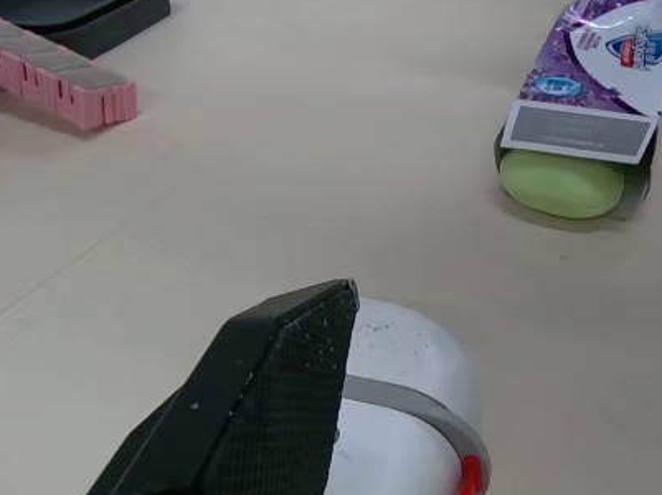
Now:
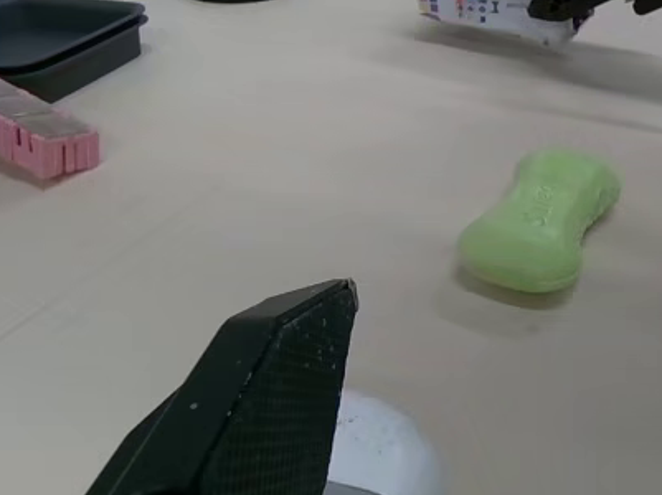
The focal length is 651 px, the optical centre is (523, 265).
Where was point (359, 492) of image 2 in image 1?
[395, 388]
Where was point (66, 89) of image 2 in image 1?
[102, 47]
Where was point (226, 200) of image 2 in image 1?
[260, 144]
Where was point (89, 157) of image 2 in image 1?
[127, 108]
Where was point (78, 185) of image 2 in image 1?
[117, 135]
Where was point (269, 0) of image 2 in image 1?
out of view
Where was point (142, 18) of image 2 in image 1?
out of view
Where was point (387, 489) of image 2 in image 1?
[423, 387]
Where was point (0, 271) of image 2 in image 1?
[49, 214]
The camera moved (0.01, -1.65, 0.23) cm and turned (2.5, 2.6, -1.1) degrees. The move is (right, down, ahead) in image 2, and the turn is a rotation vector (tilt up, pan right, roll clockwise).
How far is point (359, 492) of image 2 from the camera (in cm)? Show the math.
Same point in image 1: (395, 388)
Lens distortion: small
Without the rotation = (395, 388) rotated by (-2.5, -2.6, 1.1) degrees = (360, 416)
Parallax in y = 416 - 492 = -76 px
Pixels from centre = 416 - 265 = 151 px
Depth = (focal length · move down - pixels from centre · move ahead) / parallax = (651 · (-1.65) - 151 · 0.23) / (-76) = (-1074.15 - 34.73) / (-76) = -1108.88 / (-76) = 14.6 cm
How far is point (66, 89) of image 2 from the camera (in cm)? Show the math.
Same point in image 1: (102, 47)
Lens distortion: too large to triangulate
Estimated depth ≈ 39.1 cm
